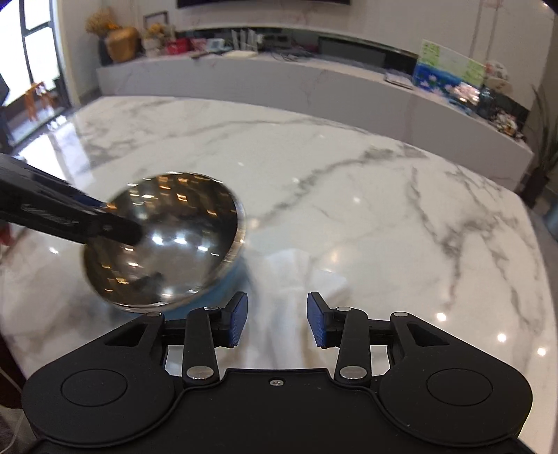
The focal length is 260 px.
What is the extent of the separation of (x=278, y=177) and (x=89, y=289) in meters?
0.261

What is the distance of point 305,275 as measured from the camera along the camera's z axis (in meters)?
0.233

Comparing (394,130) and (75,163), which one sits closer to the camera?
(75,163)

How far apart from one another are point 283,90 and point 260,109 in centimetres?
100.9

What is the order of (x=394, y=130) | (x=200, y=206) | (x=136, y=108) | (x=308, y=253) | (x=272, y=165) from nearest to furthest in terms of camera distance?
(x=200, y=206)
(x=308, y=253)
(x=272, y=165)
(x=136, y=108)
(x=394, y=130)

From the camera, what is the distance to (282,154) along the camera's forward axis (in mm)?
370

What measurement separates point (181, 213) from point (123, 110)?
0.512 meters

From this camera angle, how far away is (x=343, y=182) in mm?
333

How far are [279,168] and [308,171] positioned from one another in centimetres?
3.9

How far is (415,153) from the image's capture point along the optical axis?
404 mm

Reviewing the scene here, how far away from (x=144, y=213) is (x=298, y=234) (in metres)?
0.153

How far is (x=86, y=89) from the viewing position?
1.844 meters

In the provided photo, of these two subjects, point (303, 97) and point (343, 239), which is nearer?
point (343, 239)

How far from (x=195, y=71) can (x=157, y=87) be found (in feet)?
1.405

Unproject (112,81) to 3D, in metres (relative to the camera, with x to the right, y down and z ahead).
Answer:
(-1.509, -1.404, 1.735)

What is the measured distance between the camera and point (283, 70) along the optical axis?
1.231m

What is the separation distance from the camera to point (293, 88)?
1.289m

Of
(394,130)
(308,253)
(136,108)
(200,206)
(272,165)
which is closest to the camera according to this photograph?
(200,206)

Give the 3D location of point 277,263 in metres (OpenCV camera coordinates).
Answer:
(0.000, 0.026, 0.242)

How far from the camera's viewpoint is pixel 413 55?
109.7 centimetres

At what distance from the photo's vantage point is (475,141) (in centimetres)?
100.7

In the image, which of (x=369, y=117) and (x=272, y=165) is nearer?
(x=272, y=165)

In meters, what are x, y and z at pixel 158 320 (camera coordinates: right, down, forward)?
(-0.041, 0.030, 0.081)
